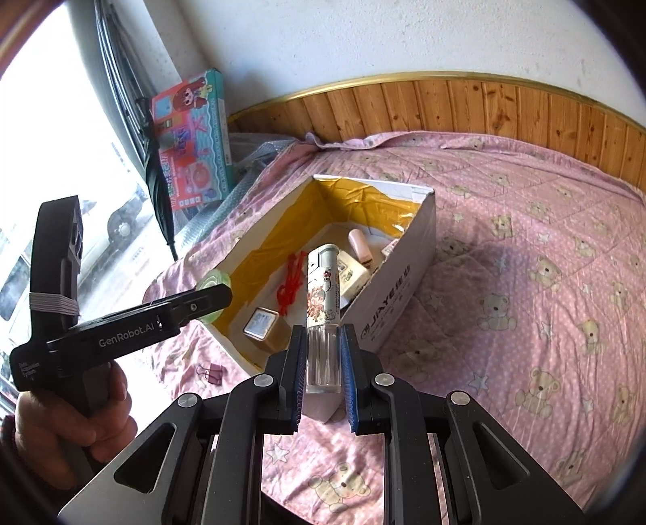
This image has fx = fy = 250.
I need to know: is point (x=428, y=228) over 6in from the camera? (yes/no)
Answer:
Yes.
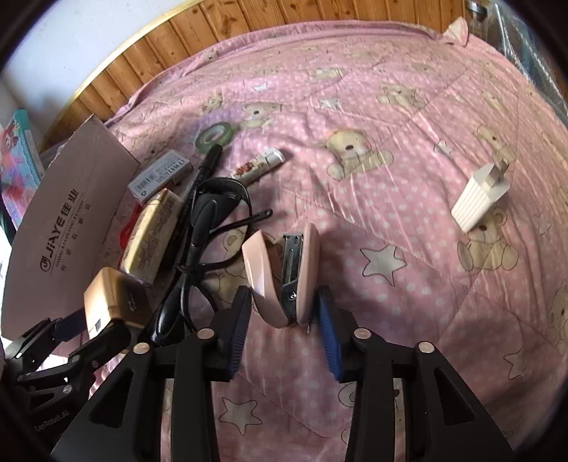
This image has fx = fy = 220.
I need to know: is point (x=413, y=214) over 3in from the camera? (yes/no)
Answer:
Yes.
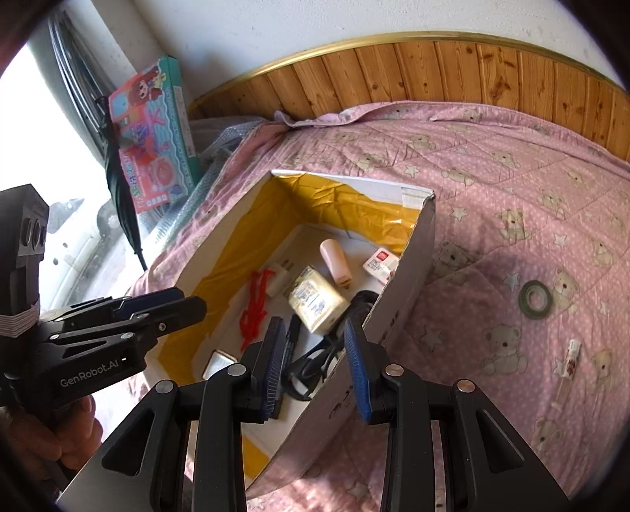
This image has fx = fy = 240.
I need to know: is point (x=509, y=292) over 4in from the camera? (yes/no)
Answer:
Yes.
